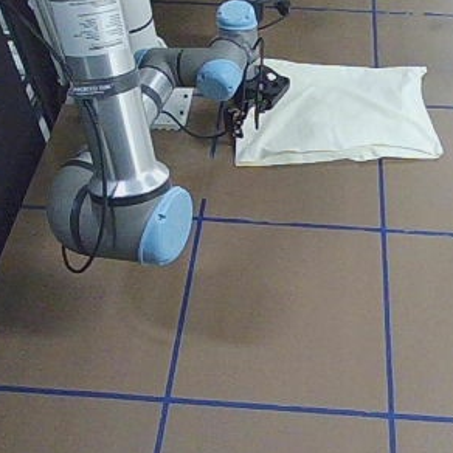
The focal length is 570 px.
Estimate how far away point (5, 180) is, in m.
1.278
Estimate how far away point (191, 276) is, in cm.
116.4
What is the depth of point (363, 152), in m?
1.346
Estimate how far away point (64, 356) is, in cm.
106.9
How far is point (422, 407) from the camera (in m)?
1.015
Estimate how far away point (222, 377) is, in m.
1.046
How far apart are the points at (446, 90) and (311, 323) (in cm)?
77.7
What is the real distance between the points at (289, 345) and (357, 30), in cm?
99.5
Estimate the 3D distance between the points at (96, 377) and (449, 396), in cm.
63.9
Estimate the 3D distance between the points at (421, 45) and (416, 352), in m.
0.945
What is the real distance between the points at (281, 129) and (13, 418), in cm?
84.6
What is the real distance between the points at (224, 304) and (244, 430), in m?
0.251
